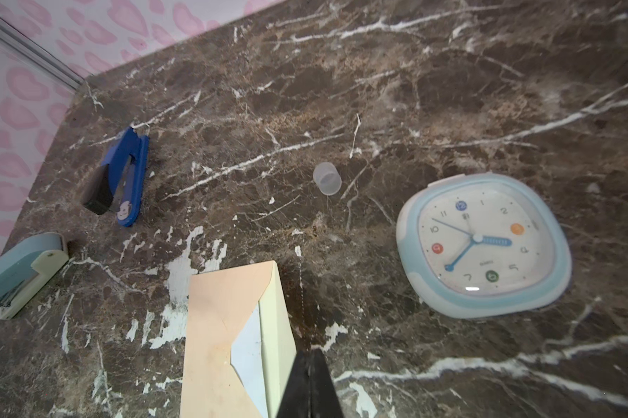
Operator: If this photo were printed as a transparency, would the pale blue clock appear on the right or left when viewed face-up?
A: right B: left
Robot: A
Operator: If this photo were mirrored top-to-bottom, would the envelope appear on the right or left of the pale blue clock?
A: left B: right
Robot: A
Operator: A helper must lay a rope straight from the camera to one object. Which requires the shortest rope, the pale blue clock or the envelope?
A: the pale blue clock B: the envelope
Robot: A
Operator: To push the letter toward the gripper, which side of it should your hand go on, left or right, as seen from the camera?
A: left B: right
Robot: A
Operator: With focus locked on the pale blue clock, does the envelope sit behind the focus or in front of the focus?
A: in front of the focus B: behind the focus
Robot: B
